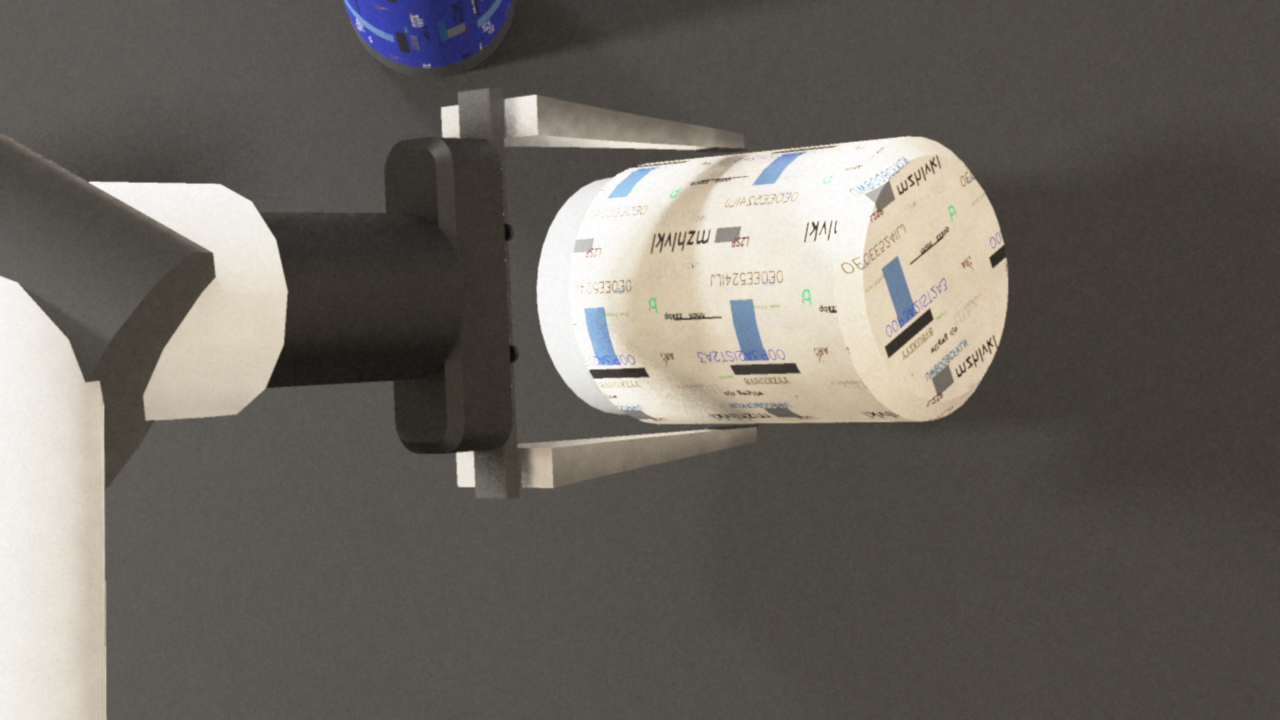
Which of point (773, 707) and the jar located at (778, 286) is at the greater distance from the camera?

point (773, 707)

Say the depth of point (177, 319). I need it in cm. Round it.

61

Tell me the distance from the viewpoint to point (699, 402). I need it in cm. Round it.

81

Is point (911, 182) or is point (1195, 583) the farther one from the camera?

point (1195, 583)

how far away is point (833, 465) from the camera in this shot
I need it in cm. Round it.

93

